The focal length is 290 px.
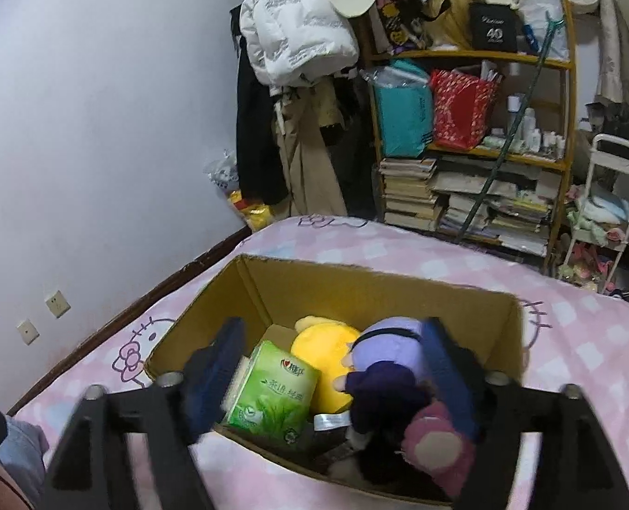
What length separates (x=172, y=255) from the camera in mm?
1135

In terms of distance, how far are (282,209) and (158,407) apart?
1.10 meters

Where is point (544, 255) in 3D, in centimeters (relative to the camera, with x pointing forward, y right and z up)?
(75.5, 78.5, -0.9)

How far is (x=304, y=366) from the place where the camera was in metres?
0.21

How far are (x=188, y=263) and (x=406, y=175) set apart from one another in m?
0.98

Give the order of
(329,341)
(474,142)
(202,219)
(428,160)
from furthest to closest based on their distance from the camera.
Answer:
(202,219), (428,160), (474,142), (329,341)

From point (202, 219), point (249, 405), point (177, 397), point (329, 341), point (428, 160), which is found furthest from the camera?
point (202, 219)

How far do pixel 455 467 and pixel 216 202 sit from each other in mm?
1254

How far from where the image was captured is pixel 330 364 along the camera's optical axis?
217 millimetres

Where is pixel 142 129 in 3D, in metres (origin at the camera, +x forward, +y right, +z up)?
(0.870, -0.661, 0.464)

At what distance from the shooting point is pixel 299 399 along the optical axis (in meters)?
0.19

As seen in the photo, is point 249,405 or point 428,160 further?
point 428,160

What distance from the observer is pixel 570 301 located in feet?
0.85

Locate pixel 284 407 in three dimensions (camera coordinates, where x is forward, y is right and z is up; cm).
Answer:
(17.9, -2.2, -10.5)

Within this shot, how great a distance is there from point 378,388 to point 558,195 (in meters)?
0.97

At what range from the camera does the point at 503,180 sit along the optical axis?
80.8 centimetres

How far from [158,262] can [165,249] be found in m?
0.06

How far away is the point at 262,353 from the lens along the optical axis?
0.20m

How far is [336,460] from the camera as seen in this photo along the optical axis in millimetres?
157

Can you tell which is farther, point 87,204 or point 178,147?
point 178,147

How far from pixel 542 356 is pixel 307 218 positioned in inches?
18.81

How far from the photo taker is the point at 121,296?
39.40 inches
